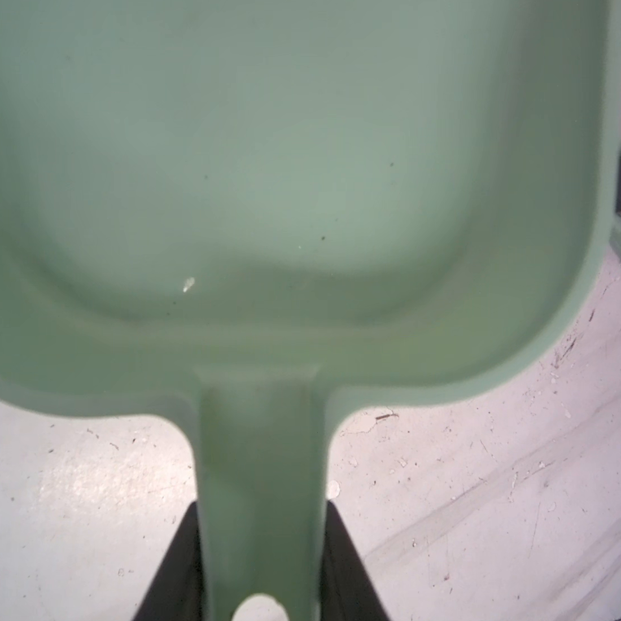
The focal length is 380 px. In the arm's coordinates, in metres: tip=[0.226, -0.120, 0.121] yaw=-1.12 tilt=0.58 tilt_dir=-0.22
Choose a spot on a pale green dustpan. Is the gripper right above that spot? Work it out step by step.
Pale green dustpan: at (230, 179)
Spot straight below the gripper: (260, 529)
Error right in the picture ≈ -0.006 m
Error up in the picture ≈ 0.080 m
Picture right, in the arm's axes = (cos(yaw), sin(yaw)) = (cos(-1.12), sin(-1.12)) = (0.436, -0.900)
Picture up, in the arm's axes = (-sin(yaw), cos(yaw)) = (0.900, 0.436)
Move = error right × picture right + error up × picture up = -0.006 × (0.436, -0.900) + 0.080 × (0.900, 0.436) = (0.069, 0.040) m
New position = tip + move = (0.226, -0.120) + (0.069, 0.040) = (0.295, -0.080) m
Distance to move = √(0.069² + 0.040²) = 0.080 m
Lined up (within 0.02 m)? 0.080 ≥ 0.02, so no
